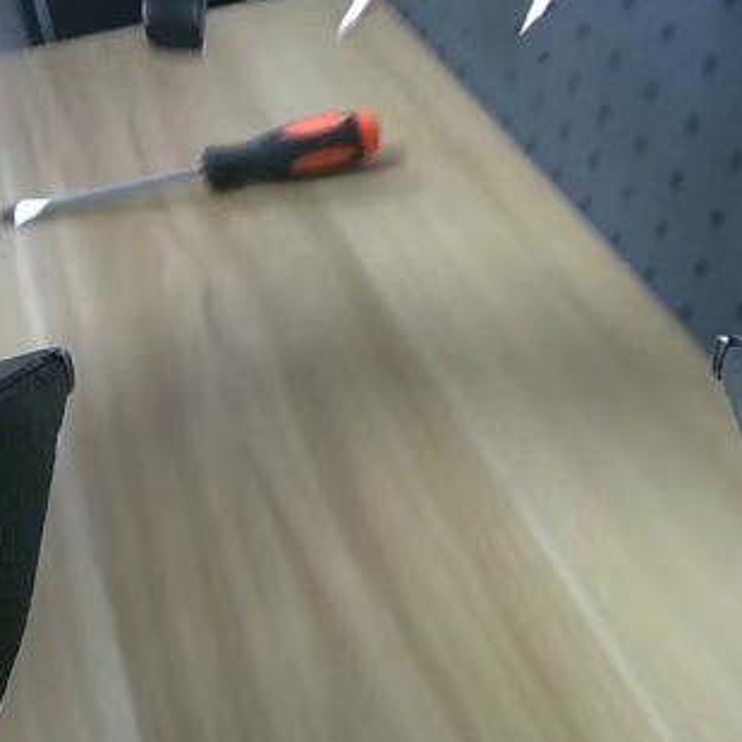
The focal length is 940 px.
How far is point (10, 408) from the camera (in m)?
0.087
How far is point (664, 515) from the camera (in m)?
0.323
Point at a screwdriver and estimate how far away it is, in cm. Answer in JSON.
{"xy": [331, 142], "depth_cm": 45.9}
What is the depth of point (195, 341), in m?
0.393
